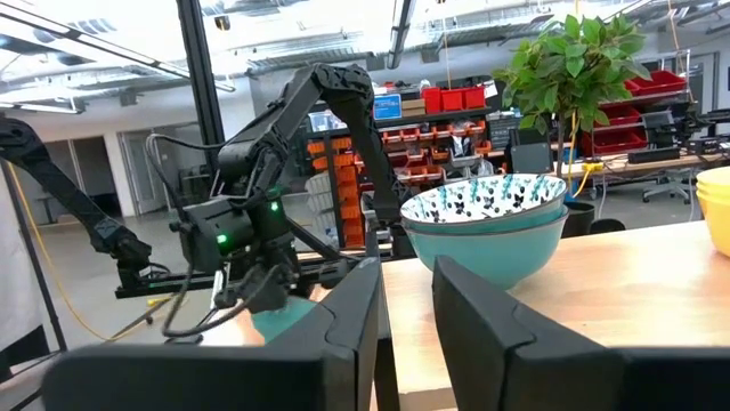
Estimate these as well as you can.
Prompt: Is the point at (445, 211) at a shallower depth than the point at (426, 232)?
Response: no

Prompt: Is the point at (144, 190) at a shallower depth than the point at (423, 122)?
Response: no

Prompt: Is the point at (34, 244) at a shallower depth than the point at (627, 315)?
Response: no

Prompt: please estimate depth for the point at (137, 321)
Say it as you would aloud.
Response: two hundred ninety-four centimetres

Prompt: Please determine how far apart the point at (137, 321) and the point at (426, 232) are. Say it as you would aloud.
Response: three hundred forty centimetres

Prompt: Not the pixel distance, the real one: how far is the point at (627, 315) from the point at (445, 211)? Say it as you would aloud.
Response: fifteen centimetres

